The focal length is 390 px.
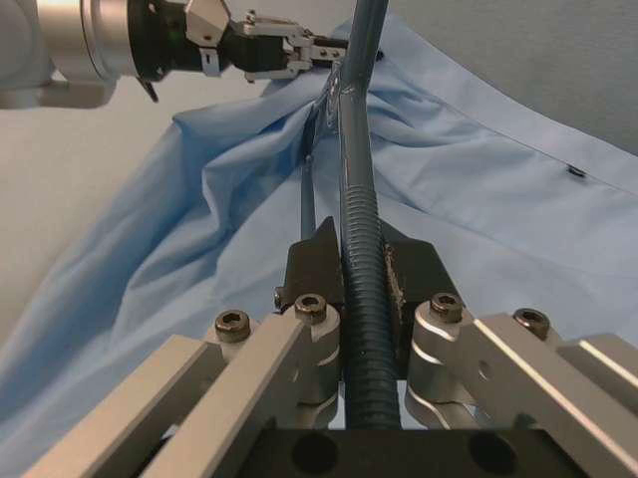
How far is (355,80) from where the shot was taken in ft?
0.77

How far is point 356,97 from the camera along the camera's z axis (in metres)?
0.23

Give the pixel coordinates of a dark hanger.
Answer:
[358, 199]

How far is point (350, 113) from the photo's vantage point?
0.23m
